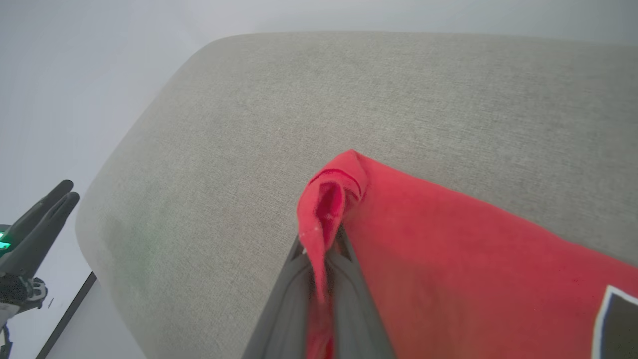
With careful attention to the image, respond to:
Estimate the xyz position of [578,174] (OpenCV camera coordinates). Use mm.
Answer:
(175, -4, 159)

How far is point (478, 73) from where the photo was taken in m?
0.232

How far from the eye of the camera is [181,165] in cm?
33.5

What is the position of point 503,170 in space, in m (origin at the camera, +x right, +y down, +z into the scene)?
(0.134, -0.006, 0.177)

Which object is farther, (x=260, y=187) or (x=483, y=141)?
(x=260, y=187)

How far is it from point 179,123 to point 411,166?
365 millimetres

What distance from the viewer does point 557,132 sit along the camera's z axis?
0.178 m

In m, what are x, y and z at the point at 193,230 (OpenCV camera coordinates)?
(-0.137, 0.056, 0.271)

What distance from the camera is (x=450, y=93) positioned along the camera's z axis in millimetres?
229

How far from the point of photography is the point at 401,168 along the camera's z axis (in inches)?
8.09

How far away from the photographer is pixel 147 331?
25.6 centimetres

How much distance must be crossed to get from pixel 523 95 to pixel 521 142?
0.172 ft

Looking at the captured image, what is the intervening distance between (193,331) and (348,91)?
28.8cm

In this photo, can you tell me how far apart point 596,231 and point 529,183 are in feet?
0.147

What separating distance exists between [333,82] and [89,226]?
0.447m

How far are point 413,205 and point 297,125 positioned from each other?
0.520 feet

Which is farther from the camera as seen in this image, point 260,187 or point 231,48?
point 231,48

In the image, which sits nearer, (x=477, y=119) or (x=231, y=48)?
(x=477, y=119)

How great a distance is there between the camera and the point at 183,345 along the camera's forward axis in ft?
0.744

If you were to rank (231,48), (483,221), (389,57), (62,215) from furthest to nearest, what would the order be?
(231,48) > (389,57) > (62,215) > (483,221)

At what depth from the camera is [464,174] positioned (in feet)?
0.610

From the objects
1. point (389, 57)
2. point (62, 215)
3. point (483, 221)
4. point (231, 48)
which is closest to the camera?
point (483, 221)

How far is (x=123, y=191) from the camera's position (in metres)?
0.379
